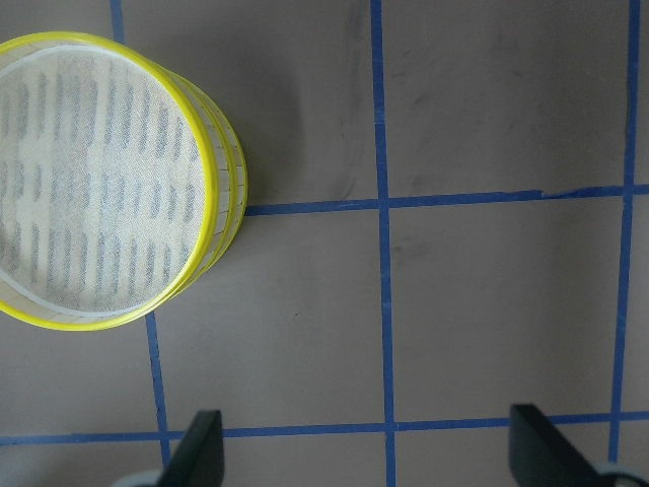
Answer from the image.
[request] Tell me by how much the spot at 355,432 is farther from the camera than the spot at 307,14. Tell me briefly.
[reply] Estimated 68mm.
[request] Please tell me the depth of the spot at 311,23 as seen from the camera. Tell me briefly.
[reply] Around 433mm.
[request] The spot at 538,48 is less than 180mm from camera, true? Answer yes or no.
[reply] No.
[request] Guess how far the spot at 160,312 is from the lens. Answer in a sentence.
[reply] It's roughly 482mm from the lens.
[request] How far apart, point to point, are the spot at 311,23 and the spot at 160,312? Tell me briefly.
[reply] Approximately 321mm.
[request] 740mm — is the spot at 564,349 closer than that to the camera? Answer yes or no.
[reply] Yes.
